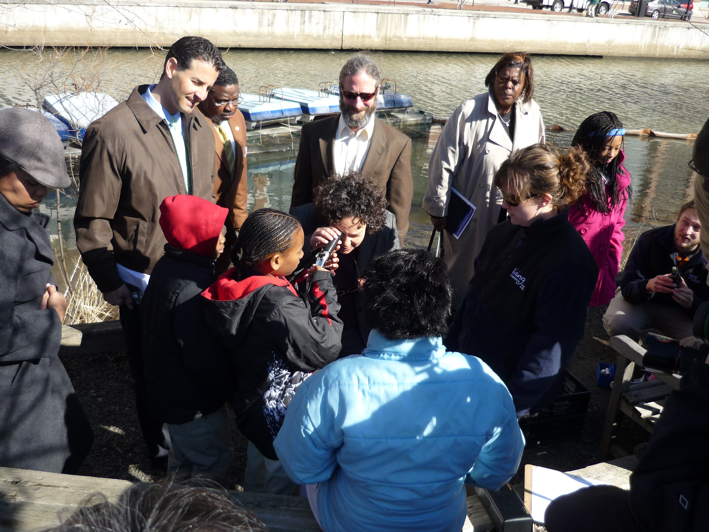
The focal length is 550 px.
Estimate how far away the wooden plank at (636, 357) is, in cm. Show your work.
Edge pixels: (611, 337), (680, 380)
Actual size ≈ 41.3 cm
Size in pixels = sqrt((680 - 611)^2 + (380 - 337)^2) = 81 px
Depth = focal length * actual size / size in pixels = 550 * 41.3 / 81 = 280.4 cm
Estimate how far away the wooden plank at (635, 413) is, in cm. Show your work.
Edge pixels: (619, 402), (653, 428)
Actual size ≈ 22.8 cm
Size in pixels = sqrt((653 - 619)^2 + (428 - 402)^2) = 43 px
Depth = focal length * actual size / size in pixels = 550 * 22.8 / 43 = 291.6 cm
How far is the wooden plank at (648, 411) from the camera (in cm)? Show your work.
Edge pixels: (634, 408), (665, 402)
Actual size ≈ 17.0 cm
Size in pixels = sqrt((665 - 634)^2 + (408 - 402)^2) = 32 px
Depth = focal length * actual size / size in pixels = 550 * 17.0 / 32 = 292.2 cm
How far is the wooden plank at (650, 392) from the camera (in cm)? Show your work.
Edge pixels: (627, 401), (671, 387)
Actual size ≈ 26.0 cm
Size in pixels = sqrt((671 - 627)^2 + (401 - 387)^2) = 46 px
Depth = focal length * actual size / size in pixels = 550 * 26.0 / 46 = 310.9 cm
